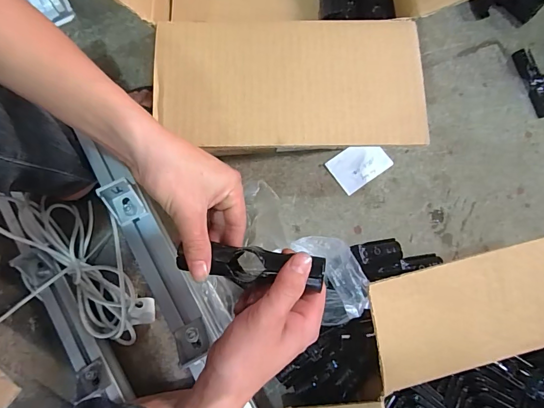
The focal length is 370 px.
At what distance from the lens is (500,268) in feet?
1.310

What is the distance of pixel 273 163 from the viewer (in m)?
0.626

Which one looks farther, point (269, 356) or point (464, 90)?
point (464, 90)

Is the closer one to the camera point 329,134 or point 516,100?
point 329,134

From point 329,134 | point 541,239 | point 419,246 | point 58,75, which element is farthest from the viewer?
point 419,246

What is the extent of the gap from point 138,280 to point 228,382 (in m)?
0.343

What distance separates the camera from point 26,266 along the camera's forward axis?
0.508 m

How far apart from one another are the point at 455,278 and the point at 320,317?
0.568ft

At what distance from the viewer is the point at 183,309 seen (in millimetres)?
420

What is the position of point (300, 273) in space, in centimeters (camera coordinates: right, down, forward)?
(2.3, 5.5, 29.1)

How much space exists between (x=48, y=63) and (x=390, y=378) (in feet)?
1.444

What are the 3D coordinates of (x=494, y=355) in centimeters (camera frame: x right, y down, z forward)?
(24.9, 17.0, 41.8)

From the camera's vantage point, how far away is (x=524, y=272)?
0.406 m

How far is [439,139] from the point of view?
25.36 inches

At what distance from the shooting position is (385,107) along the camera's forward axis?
1.158 feet

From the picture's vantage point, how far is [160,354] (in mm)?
544

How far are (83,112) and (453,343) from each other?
0.432m

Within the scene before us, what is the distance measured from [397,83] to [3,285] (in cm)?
63.0

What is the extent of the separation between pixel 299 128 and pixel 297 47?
0.086 metres

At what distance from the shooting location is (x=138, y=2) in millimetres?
362

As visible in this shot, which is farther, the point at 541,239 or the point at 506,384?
the point at 506,384

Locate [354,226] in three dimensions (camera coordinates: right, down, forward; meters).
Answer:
(0.133, 0.036, 0.600)

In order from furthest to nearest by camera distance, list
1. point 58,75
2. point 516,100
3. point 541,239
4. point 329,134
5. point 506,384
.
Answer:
point 516,100, point 506,384, point 541,239, point 329,134, point 58,75
